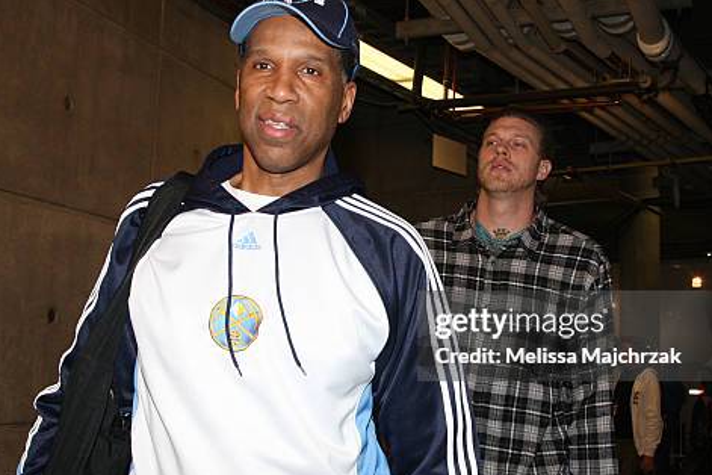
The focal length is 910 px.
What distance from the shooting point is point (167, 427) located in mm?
1265

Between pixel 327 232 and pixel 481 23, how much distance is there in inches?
145

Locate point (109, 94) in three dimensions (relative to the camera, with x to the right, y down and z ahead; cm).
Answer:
(-126, -73, 462)

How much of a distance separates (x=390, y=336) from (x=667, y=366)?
27.1 ft

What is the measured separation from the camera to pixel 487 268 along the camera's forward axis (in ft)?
8.40

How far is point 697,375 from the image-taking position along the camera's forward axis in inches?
414

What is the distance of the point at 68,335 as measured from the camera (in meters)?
4.37

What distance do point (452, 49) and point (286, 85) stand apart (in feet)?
16.4

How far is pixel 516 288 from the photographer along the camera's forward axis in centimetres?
252

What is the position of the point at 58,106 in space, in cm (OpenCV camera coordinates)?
(-140, -62, 425)

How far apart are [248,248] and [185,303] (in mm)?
129

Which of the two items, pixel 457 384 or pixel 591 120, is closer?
pixel 457 384

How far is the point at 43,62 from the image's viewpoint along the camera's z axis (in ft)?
13.6

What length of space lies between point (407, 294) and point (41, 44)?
10.8ft

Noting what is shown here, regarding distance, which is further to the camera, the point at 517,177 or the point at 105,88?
the point at 105,88

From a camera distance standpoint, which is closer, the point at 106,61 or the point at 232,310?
the point at 232,310

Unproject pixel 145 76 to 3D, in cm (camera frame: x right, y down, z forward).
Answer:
(-114, -87, 490)

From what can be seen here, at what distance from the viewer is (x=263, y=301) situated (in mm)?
1332

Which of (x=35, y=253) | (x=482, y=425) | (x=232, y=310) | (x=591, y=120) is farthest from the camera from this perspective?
(x=591, y=120)

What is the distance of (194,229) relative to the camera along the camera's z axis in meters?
1.41

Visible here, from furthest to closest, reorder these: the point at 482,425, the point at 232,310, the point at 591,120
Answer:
the point at 591,120 > the point at 482,425 > the point at 232,310

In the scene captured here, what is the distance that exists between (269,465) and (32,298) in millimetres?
3165

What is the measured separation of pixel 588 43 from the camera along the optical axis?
5.08 metres
